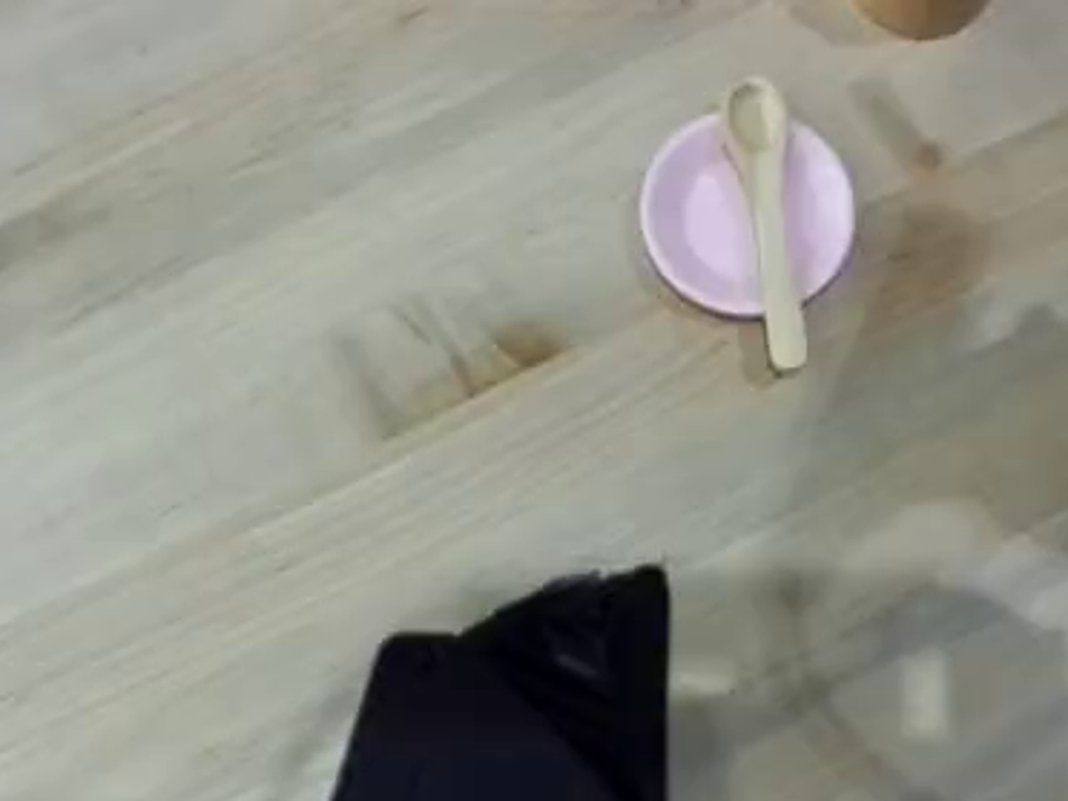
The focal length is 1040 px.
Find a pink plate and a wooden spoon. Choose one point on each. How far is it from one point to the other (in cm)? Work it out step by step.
Pink plate: pixel (696, 216), depth ≈ 39.3 cm
Wooden spoon: pixel (753, 113), depth ≈ 38.7 cm
Offset across the image ≈ 4.2 cm
Depth offset = 39.3 − 38.7 = 0.6 cm
Total distance = √(offset across the image² + depth offset²) = √(4.2² + 0.6²) = 4.2 cm
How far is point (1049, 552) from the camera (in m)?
0.386
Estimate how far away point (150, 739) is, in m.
0.369
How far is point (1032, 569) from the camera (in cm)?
38.5
